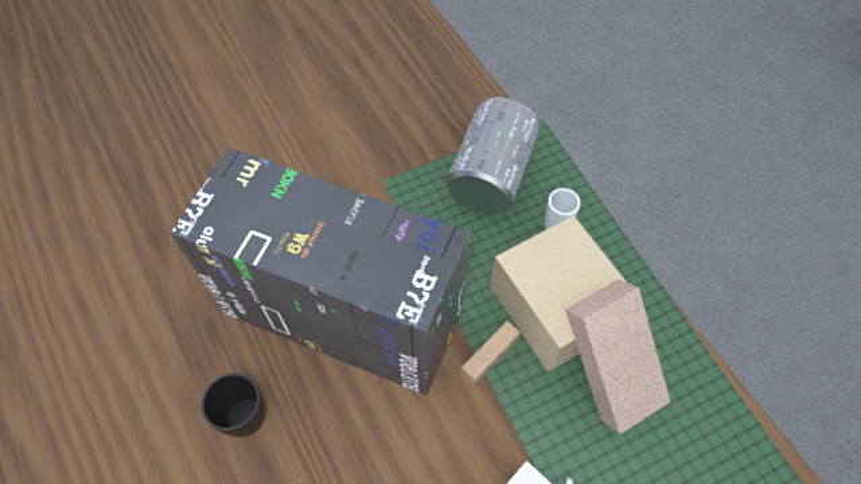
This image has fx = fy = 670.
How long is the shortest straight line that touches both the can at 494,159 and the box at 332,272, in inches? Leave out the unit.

5

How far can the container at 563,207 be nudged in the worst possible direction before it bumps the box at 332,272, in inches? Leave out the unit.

5

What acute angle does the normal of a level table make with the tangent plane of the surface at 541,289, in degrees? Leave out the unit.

90

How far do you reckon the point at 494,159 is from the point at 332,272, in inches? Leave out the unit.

10

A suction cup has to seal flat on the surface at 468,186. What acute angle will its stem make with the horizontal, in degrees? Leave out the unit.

0

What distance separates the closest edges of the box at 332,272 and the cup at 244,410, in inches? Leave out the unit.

2

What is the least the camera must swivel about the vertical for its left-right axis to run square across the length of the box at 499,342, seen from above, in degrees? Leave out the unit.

45

